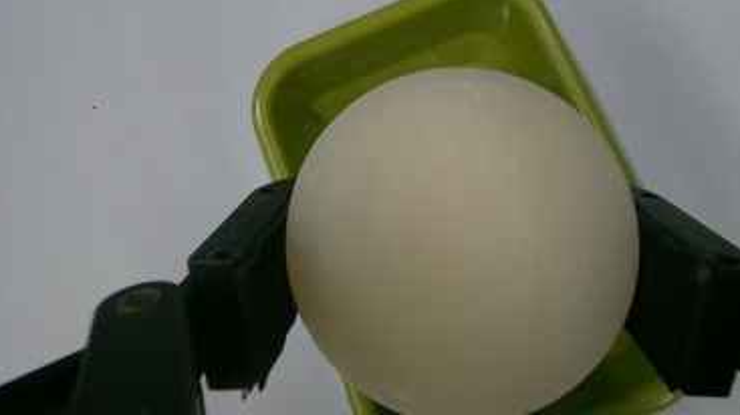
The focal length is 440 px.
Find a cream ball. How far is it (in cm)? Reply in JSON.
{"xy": [462, 234], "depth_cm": 6.7}
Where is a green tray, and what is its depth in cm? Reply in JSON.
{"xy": [474, 23], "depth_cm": 14.1}
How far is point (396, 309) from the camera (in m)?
0.069
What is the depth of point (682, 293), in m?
0.069
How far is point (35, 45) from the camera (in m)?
0.186
